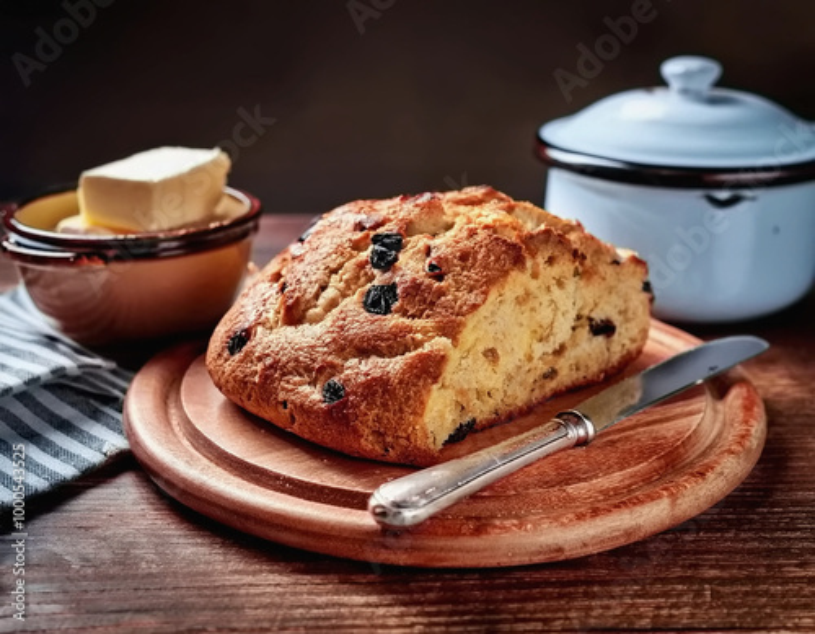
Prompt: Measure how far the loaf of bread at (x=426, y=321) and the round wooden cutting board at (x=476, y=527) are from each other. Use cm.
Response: 9.6 centimeters.

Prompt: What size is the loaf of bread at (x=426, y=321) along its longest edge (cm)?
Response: 18.6 centimeters.

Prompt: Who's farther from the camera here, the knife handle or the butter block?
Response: The butter block.

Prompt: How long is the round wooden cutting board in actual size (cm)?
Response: 23.3 centimeters.

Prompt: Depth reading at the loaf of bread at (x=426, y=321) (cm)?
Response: 57.2 centimeters.

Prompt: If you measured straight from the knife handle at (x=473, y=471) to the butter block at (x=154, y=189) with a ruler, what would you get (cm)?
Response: 24.3 centimeters.

